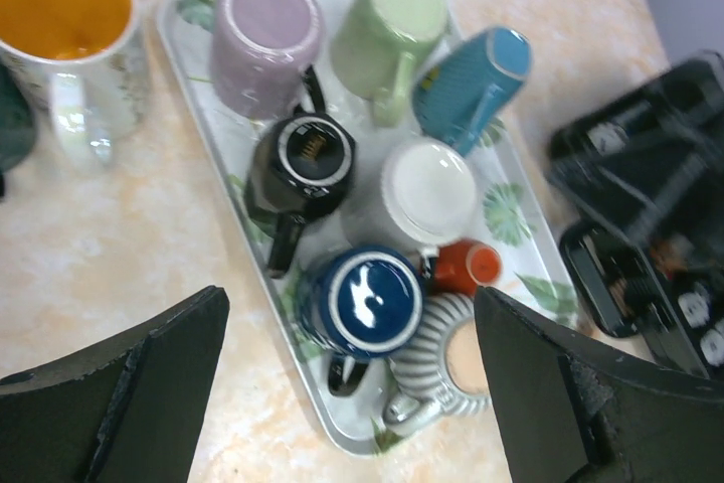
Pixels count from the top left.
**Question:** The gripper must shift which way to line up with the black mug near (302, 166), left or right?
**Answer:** left

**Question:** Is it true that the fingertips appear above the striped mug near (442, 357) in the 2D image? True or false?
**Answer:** true

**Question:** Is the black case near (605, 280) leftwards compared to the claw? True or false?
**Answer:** false

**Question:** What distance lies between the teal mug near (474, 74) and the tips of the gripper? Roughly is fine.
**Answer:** 31 cm

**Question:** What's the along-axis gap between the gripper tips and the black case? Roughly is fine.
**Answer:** 19 cm

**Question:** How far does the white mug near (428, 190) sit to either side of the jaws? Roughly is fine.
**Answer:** 6 cm right

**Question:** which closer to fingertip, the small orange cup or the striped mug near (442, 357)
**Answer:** the striped mug

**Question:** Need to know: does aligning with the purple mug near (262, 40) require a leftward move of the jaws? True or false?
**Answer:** true

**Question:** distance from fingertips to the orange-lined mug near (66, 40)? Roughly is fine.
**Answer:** 30 cm

